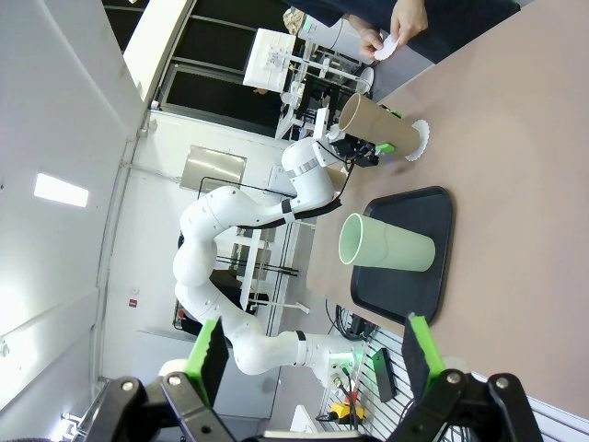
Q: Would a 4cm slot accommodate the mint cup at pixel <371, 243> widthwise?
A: No.
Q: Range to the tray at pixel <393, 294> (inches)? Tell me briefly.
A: The depth of the tray at pixel <393, 294> is 26.1in.
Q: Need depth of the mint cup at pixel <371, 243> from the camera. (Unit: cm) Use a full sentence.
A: The mint cup at pixel <371, 243> lies at roughly 51.0cm from the camera.
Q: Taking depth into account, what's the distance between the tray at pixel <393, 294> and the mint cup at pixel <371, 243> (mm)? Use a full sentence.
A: The distance of the tray at pixel <393, 294> from the mint cup at pixel <371, 243> is about 210mm.
